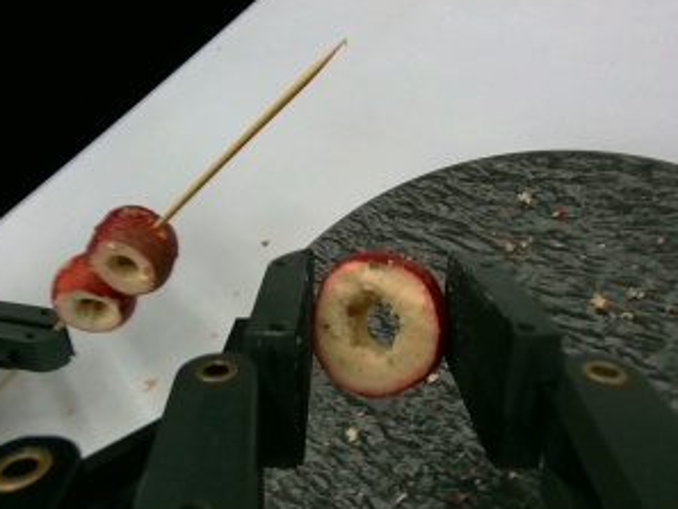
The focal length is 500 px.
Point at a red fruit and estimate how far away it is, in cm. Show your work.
Pixel: (375, 279)
Opposite edges: (378, 252), (378, 396)
Size in the image = 396 - 252 = 144 px
True size ~ 2.4 cm
Depth = focal length * true size / size in the image = 500 * 2.4 / 144 = 8.3 cm
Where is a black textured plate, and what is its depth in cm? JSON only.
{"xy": [633, 231], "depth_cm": 16.9}
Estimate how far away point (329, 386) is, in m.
0.188
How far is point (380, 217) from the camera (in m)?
0.215
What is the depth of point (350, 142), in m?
0.288
